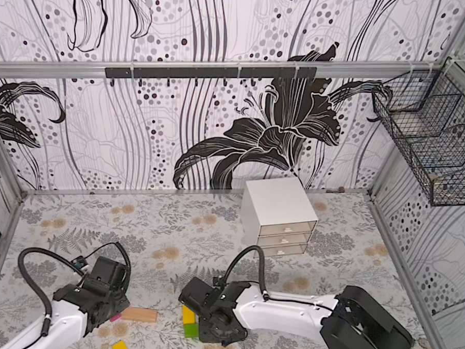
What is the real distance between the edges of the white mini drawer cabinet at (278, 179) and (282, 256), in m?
0.215
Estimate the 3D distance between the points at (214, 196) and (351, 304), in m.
0.728
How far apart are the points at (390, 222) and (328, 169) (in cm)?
25.6
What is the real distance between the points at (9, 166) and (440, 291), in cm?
127.2
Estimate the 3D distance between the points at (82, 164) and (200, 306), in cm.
67.3
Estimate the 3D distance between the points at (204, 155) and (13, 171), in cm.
61.0
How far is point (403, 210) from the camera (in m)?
1.136
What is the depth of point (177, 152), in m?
1.169
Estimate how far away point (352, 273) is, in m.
1.040
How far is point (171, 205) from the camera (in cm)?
120.9
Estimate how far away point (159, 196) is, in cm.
123.4
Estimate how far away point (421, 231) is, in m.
1.056
